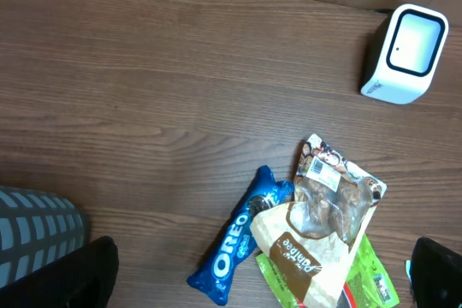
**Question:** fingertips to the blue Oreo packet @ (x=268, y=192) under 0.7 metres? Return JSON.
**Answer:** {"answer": true}

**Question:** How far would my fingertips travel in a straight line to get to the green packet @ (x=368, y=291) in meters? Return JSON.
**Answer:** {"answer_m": 0.381}

